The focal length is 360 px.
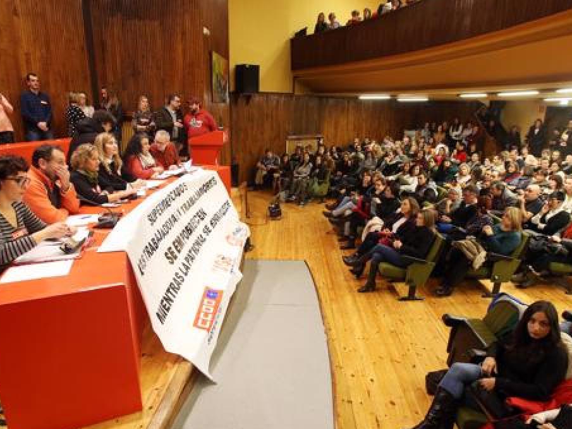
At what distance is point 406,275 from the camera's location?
13.6ft

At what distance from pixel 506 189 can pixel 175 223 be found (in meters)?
5.23

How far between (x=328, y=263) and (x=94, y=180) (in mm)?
3237

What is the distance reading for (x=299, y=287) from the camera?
13.3 feet

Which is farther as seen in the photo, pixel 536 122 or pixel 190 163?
pixel 536 122

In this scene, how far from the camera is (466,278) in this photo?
172 inches

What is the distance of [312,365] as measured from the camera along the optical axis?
2.65 metres

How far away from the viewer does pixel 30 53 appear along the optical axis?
17.9 feet

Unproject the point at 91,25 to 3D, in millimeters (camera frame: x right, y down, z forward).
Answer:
(-3471, -3379, 6514)

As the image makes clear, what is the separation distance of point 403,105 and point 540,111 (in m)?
4.18

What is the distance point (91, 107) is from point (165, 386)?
5.62 meters

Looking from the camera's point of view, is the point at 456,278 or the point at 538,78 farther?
the point at 538,78

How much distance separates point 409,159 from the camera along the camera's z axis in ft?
27.3

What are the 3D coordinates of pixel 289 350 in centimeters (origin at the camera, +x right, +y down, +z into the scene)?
(3, 106, 281)

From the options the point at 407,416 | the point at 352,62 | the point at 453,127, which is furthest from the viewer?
the point at 453,127

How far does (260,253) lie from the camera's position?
531 cm

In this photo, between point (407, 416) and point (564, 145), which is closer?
point (407, 416)

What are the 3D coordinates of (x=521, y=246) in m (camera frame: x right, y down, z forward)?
(2.65, 0.35, 4.00)

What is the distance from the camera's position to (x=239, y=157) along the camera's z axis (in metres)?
10.2

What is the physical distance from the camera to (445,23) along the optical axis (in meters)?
5.78

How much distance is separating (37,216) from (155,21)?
5.47 metres

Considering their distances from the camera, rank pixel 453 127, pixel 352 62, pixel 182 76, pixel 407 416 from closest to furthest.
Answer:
pixel 407 416, pixel 182 76, pixel 352 62, pixel 453 127

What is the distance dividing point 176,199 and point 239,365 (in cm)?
134
